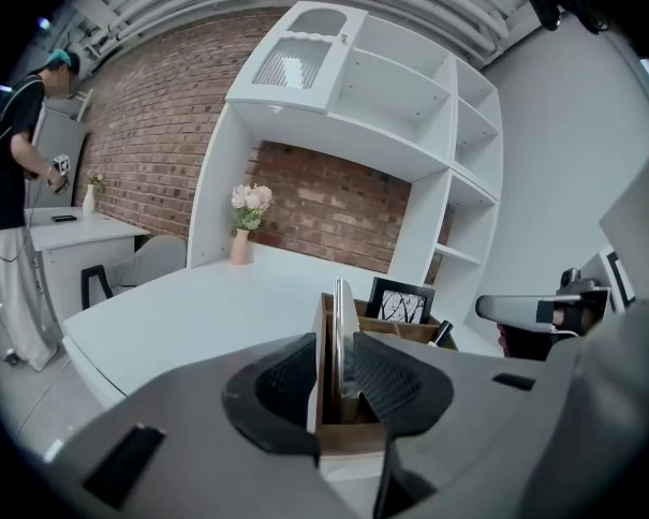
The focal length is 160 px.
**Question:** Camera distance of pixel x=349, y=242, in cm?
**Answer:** 72.9 centimetres

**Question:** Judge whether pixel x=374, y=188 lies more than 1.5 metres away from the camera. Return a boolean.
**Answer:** False

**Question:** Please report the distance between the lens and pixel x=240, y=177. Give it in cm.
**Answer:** 55.7 centimetres

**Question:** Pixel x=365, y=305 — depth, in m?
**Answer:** 0.236 metres

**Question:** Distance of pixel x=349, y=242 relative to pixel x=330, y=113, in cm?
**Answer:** 50.9 centimetres

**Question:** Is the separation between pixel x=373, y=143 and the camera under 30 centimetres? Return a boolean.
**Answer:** False

